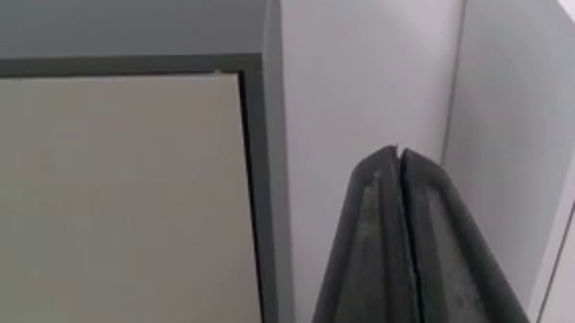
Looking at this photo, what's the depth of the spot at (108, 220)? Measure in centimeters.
42.2 cm.
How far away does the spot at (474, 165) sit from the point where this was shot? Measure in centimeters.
61.1 cm.
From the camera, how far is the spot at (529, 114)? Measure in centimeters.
46.1 cm.
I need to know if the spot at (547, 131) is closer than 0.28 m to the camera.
No.
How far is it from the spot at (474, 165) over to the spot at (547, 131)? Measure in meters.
0.186 m.
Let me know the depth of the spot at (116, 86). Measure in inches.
14.5 in.
